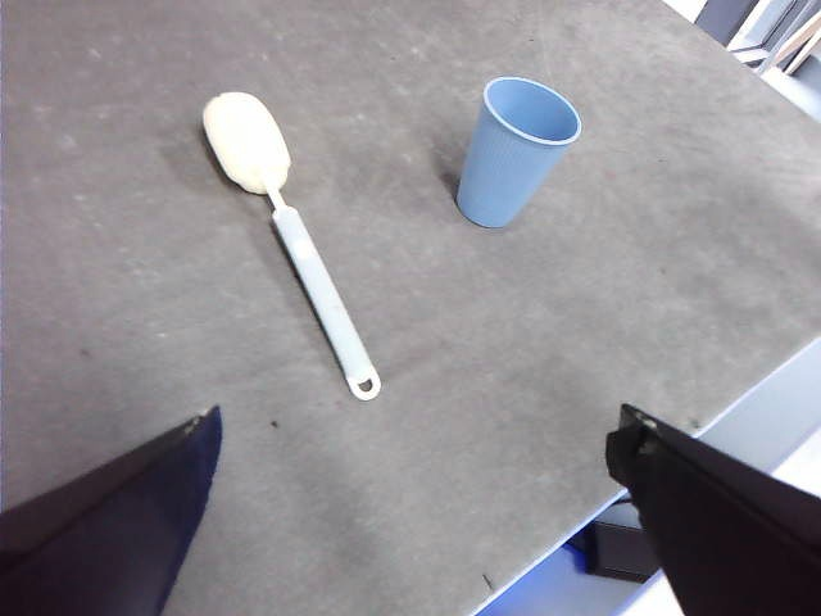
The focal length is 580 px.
**Question:** If paint floods the photo upward from the bottom, does the brush handle at (326, 300) stay clear of it longer than the blue ribbed cup at (494, 173)?
**Answer:** No.

**Question:** Once the image is turned upside down by a half-turn rotation, is the brush handle at (326, 300) on the right or left of the blue ribbed cup at (494, 173)?
**Answer:** Right.

**Question:** Imagine showing someone this image flipped left-to-right; which object would they see farther left, the blue ribbed cup at (494, 173) or the brush handle at (326, 300)?
**Answer:** The blue ribbed cup.

**Question:** Which of the brush handle at (326, 300) or the blue ribbed cup at (494, 173) sits with a smaller gap to the image's upper border?
**Answer:** The blue ribbed cup.

